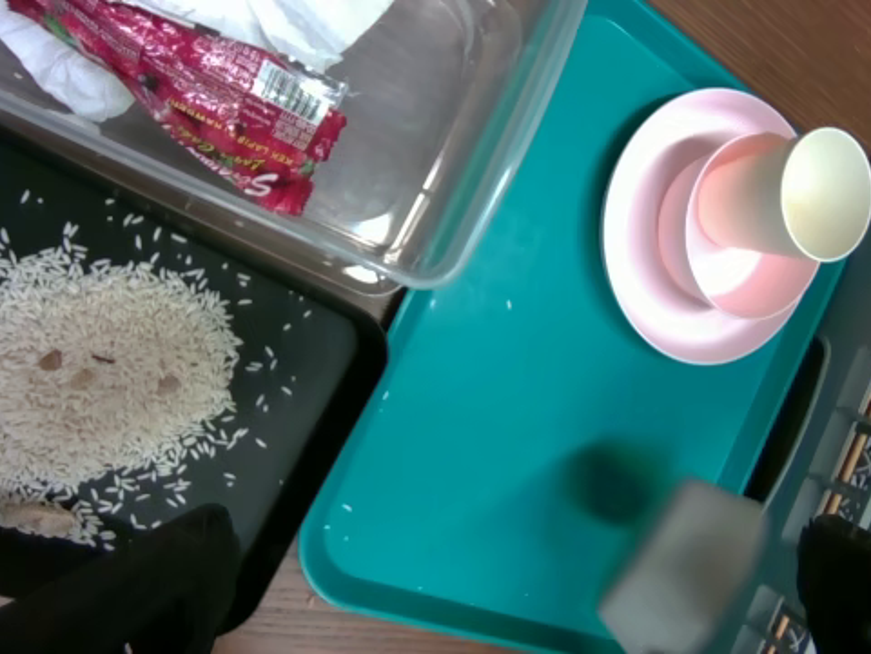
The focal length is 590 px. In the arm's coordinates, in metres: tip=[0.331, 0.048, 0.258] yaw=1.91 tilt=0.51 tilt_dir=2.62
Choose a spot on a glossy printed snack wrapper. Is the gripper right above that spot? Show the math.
Glossy printed snack wrapper: at (251, 115)
Where the gripper would land: (338, 330)
Gap right in the picture ≈ -0.041 m
Gap up in the picture ≈ 0.107 m
Picture right, in the arm's axes = (cos(yaw), sin(yaw)) = (cos(1.91), sin(1.91)) = (-0.333, 0.943)
Picture up, in the arm's axes = (-sin(yaw), cos(yaw)) = (-0.943, -0.333)
Move = gap right × picture right + gap up × picture up = -0.041 × (-0.333, 0.943) + 0.107 × (-0.943, -0.333) = (-0.087, -0.074) m
Goal = tip + move = (0.331, 0.048) + (-0.087, -0.074) = (0.244, -0.026) m
Length of the move = √((-0.087)² + (-0.074)²) = 0.114 m
Lined up (within 0.02 m)? 0.114 ≥ 0.02, so no
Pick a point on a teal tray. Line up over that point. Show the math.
Teal tray: at (538, 426)
Where the gripper would land: (338, 330)
Gap right in the picture ≈ 0.127 m
Gap up in the picture ≈ -0.069 m
Picture right, in the arm's axes = (cos(yaw), sin(yaw)) = (cos(1.91), sin(1.91)) = (-0.333, 0.943)
Picture up, in the arm's axes = (-sin(yaw), cos(yaw)) = (-0.943, -0.333)
Move = gap right × picture right + gap up × picture up = 0.127 × (-0.333, 0.943) + (-0.069) × (-0.943, -0.333) = (0.023, 0.143) m
Goal = tip + move = (0.331, 0.048) + (0.023, 0.143) = (0.354, 0.191) m
Length of the move = √(0.023² + 0.143²) = 0.145 m
Lined up to begin with (within 0.02 m)? 0.145 ≥ 0.02, so no
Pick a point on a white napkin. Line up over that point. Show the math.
White napkin: at (73, 79)
Where the gripper would land: (338, 330)
Gap right in the picture ≈ -0.112 m
Gap up in the picture ≈ 0.119 m
Picture right, in the arm's axes = (cos(yaw), sin(yaw)) = (cos(1.91), sin(1.91)) = (-0.333, 0.943)
Picture up, in the arm's axes = (-sin(yaw), cos(yaw)) = (-0.943, -0.333)
Move = gap right × picture right + gap up × picture up = -0.112 × (-0.333, 0.943) + 0.119 × (-0.943, -0.333) = (-0.075, -0.145) m
Goal = tip + move = (0.331, 0.048) + (-0.075, -0.145) = (0.256, -0.097) m
Length of the move = √((-0.075)² + (-0.145)²) = 0.163 m
Lined up to begin with (within 0.02 m)? 0.163 ≥ 0.02, so no
